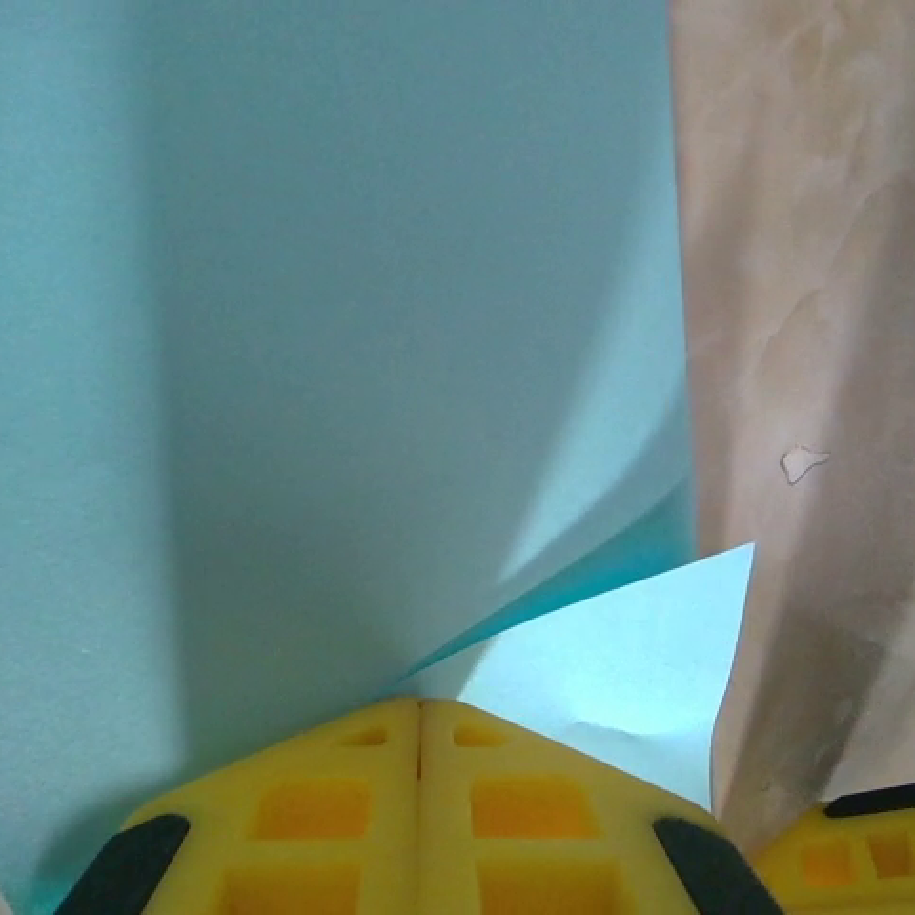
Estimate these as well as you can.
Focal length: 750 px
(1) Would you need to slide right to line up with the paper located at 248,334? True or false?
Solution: False
